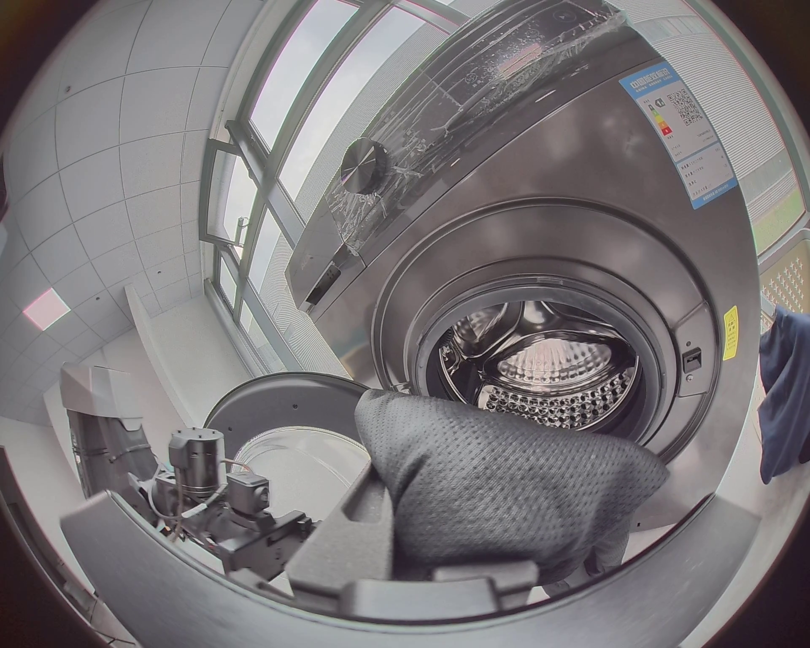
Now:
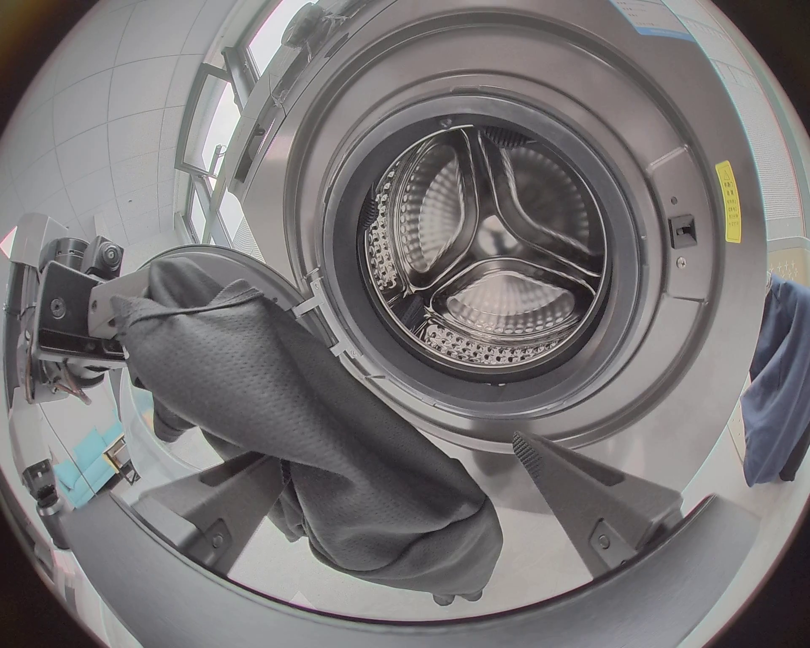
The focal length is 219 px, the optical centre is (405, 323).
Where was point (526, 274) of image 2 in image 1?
[569, 339]
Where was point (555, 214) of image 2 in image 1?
hidden
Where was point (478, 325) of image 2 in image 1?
[528, 379]
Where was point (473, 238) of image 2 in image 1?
[519, 319]
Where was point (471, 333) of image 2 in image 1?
[523, 389]
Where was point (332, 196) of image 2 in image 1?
[427, 342]
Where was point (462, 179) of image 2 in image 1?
hidden
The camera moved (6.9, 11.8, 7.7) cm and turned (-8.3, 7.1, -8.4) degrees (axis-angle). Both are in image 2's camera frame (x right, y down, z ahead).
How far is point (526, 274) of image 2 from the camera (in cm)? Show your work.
Same point in image 1: (569, 339)
Lens distortion: too large to triangulate
Depth ≈ 40.9 cm
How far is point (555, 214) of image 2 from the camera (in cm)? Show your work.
Same point in image 1: hidden, so can't triangulate
Depth ≈ 32.8 cm
